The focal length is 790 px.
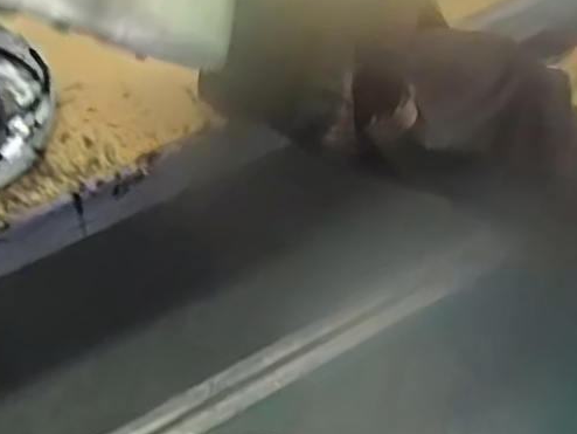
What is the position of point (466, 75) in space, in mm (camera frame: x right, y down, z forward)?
(79, -63, 358)

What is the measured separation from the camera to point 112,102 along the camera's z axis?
43.4 centimetres

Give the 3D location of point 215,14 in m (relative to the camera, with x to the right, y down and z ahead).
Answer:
(-0.031, -0.086, 0.335)

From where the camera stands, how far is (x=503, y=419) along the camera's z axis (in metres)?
0.789

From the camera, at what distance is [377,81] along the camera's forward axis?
0.374 meters

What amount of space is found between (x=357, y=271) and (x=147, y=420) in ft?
0.849

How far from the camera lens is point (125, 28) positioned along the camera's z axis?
12.45 inches

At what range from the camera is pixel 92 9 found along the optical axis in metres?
0.308

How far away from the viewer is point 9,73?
433 millimetres

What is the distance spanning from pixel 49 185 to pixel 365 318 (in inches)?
19.05

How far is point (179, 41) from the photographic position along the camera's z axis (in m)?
0.327

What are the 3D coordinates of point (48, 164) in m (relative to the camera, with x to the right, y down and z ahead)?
(-0.125, -0.027, 0.401)

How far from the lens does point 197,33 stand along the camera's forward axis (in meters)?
0.328

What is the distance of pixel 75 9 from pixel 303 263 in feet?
1.797

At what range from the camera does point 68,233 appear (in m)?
0.439
